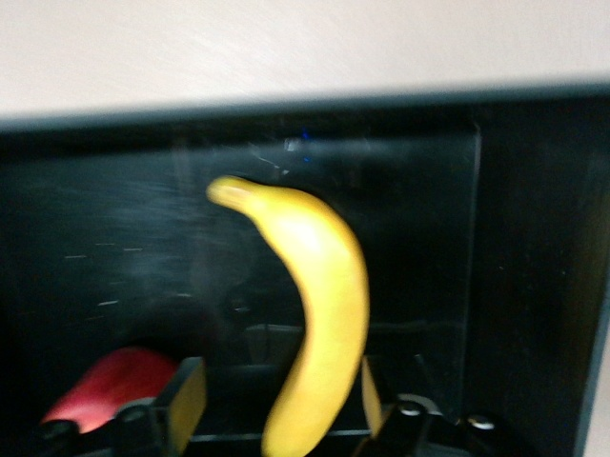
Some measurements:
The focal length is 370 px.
From this vantage point, how far off is the red fruit? Use centimetres. That's 20.8 cm.
Estimate depth: the banana. Use centimetres. Maybe 20.2 cm.
